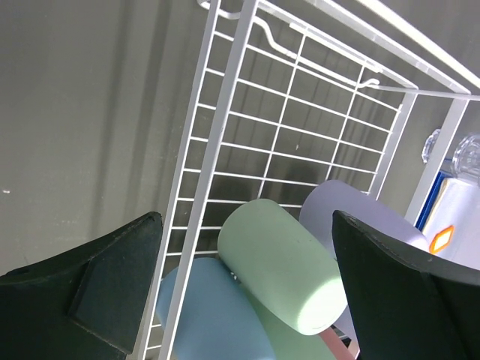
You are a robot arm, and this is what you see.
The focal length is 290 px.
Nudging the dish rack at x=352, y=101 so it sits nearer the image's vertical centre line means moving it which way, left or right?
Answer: Left
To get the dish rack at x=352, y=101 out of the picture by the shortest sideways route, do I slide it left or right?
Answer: Right
